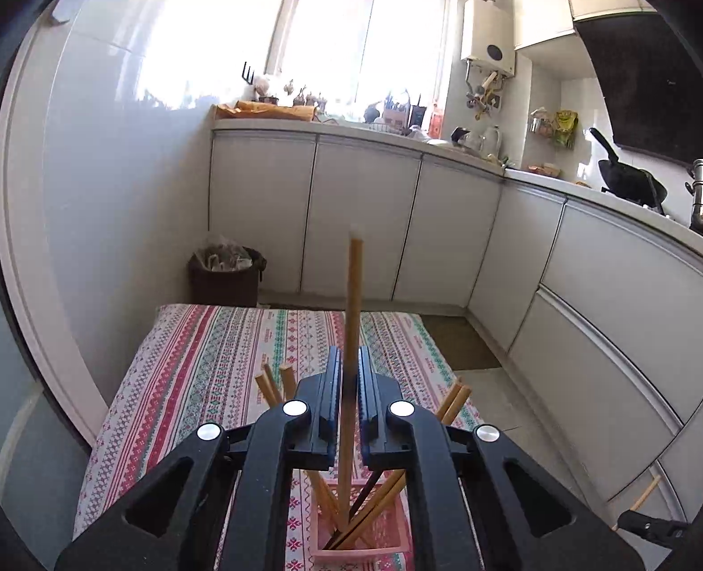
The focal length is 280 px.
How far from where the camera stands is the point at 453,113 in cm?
133.5

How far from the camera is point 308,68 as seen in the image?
125.2 cm

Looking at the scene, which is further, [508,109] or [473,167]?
[508,109]

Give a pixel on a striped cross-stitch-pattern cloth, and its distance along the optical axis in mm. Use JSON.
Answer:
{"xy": [207, 353], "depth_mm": 426}

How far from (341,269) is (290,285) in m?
0.220

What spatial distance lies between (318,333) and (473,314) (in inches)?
37.36

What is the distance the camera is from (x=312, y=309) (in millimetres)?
1186

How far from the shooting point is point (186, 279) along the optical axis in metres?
0.819

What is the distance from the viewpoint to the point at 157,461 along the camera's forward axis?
0.229 meters

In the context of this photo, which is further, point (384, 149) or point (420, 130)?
point (420, 130)

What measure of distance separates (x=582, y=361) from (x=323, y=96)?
1710mm

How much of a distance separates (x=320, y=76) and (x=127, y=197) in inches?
54.53

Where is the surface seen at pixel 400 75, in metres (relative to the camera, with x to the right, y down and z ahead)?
(0.304, -1.283, 1.312)

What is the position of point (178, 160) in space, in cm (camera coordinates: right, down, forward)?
(-50.3, -36.6, 63.0)

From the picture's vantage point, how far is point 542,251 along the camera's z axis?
2.610 ft

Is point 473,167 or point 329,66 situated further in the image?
point 329,66

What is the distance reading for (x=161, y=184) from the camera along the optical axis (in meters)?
0.563

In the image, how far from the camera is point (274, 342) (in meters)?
0.494
